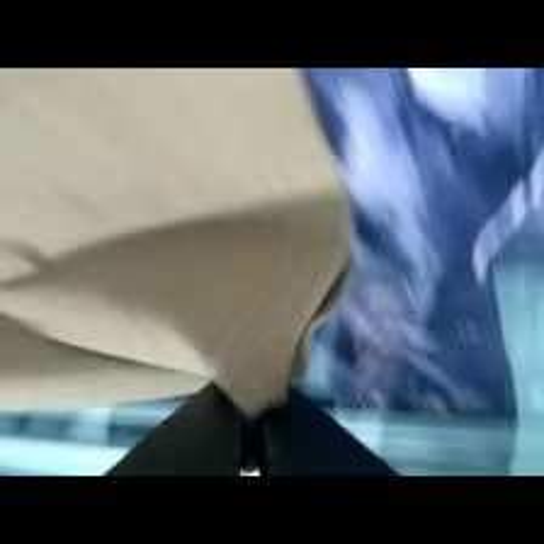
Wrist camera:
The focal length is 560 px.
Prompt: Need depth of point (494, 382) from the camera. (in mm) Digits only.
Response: 221

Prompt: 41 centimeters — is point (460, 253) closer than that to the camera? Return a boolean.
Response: True

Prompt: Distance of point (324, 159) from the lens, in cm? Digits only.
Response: 17.6

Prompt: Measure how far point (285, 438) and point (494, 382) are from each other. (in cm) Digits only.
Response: 14.1

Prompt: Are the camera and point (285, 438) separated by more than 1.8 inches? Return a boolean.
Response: True

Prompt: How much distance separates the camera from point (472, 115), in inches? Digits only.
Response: 6.0

